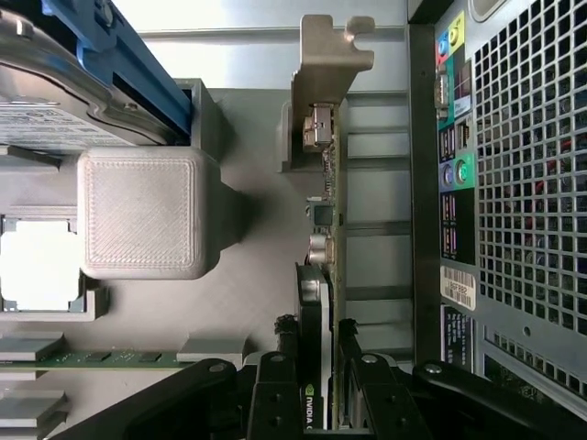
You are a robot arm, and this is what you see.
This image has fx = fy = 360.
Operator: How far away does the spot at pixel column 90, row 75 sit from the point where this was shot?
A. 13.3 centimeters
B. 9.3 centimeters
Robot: B. 9.3 centimeters
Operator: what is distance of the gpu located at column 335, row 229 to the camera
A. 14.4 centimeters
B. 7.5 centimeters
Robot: A. 14.4 centimeters
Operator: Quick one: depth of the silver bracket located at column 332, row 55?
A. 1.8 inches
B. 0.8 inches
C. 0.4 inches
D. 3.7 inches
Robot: D. 3.7 inches
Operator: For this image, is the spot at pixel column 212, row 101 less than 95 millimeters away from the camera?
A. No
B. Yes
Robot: A. No
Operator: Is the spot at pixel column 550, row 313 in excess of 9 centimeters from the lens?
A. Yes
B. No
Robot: A. Yes
